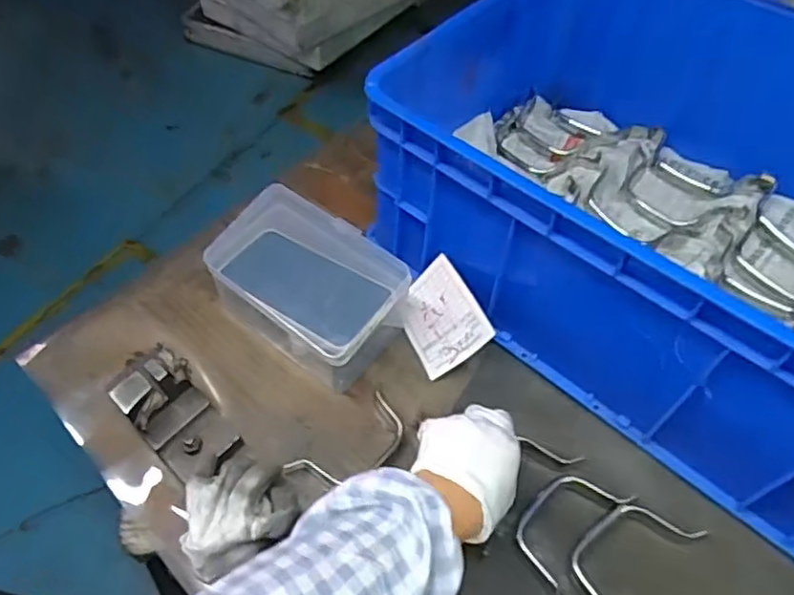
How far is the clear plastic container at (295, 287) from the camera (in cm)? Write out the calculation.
Edges: (227, 225), (389, 341)
True span ≈ 19.3 cm
Span in pixels = √((389 − 227)² + (341 − 225)²) = 199 px
Focal length ≈ 640 px
Distance from the camera = focal length × true span ÷ span in pixels = 640 × 19.3 ÷ 199 = 62.1 cm
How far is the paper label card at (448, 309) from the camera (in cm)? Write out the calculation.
Edges: (417, 277), (470, 357)
True span ≈ 9.2 cm
Span in pixels = √((470 − 417)² + (357 − 277)²) = 96 px
Distance from the camera = focal length × true span ÷ span in pixels = 640 × 9.2 ÷ 96 = 61.3 cm
